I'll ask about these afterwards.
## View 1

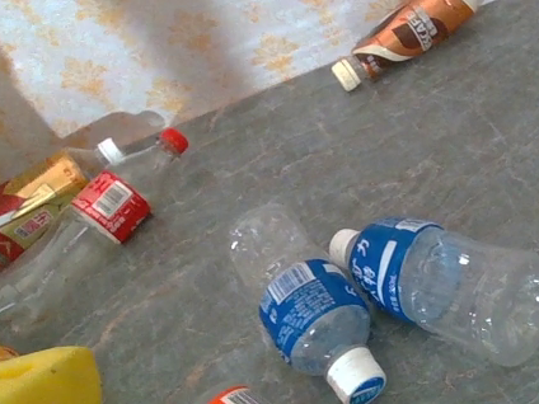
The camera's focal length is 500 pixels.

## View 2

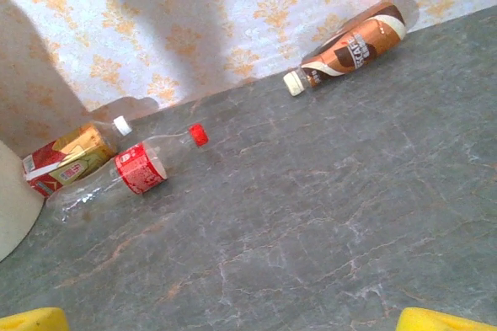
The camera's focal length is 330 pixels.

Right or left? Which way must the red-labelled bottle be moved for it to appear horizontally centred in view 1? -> Right.
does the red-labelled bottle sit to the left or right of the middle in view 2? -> Left.
